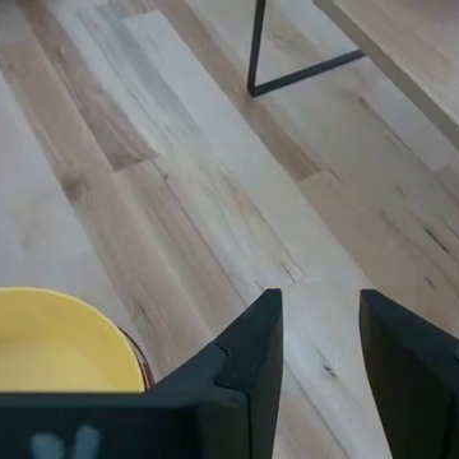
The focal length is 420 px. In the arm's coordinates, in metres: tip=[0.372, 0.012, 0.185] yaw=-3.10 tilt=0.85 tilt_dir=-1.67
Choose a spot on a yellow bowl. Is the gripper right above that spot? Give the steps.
Yellow bowl: pixel (1, 339)
Spot straight below the gripper: (249, 393)
Gap right in the picture ≈ -0.131 m
Gap up in the picture ≈ 0.012 m
Picture right, in the arm's axes = (cos(yaw), sin(yaw)) = (cos(-3.10), sin(-3.10)) = (-0.999, -0.042)
Picture up, in the arm's axes = (-sin(yaw), cos(yaw)) = (0.042, -0.999)
Move = gap right × picture right + gap up × picture up = -0.131 × (-0.999, -0.042) + 0.012 × (0.042, -0.999) = (0.131, -0.006) m
Goal = tip + move = (0.372, 0.012) + (0.131, -0.006) = (0.503, 0.006) m
Length of the move = √(0.131² + (-0.006)²) = 0.131 m
Lined up (within 0.02 m)? 0.131 ≥ 0.02, so no
